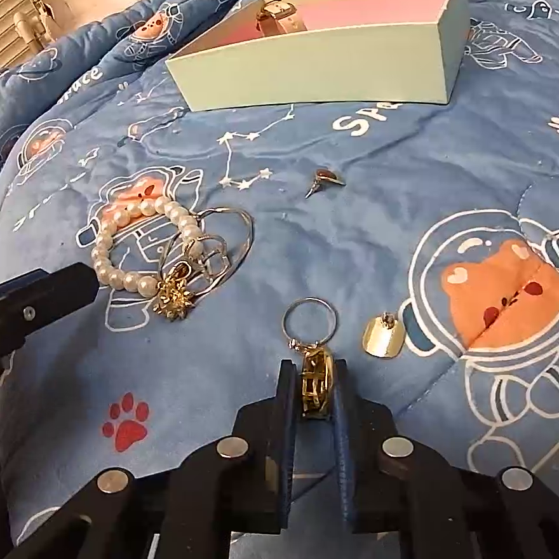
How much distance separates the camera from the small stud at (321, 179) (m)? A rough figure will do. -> Estimated at 0.18 metres.
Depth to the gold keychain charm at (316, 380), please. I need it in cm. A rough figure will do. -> Estimated at 12 centimetres.
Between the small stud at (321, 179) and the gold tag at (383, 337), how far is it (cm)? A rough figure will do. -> Around 8 centimetres.
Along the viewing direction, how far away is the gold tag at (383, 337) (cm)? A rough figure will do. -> Looks like 13 centimetres.
